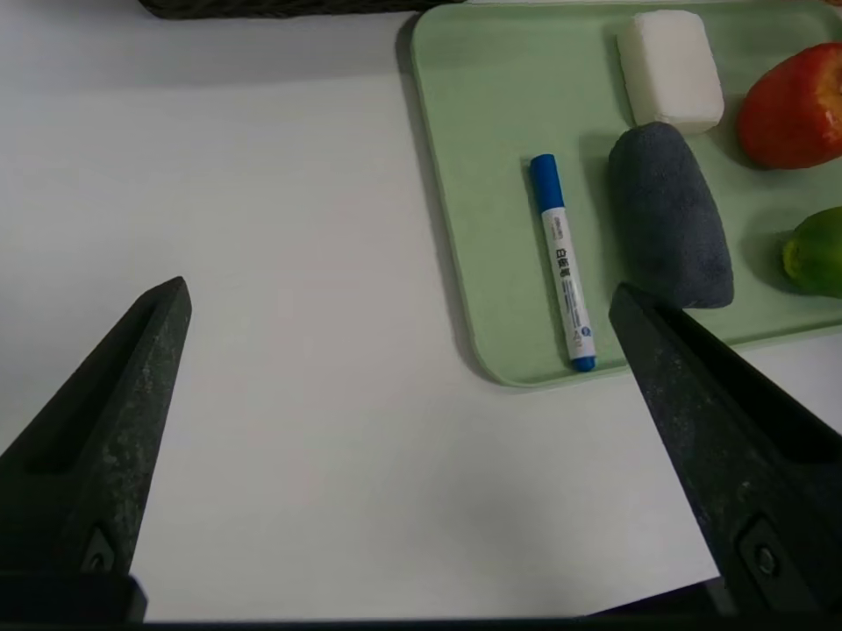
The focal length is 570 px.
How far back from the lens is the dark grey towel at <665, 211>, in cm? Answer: About 35.4 cm.
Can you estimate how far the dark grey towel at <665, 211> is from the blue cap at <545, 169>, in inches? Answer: About 3.1 in.
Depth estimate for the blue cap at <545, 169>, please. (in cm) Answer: About 37.5 cm.
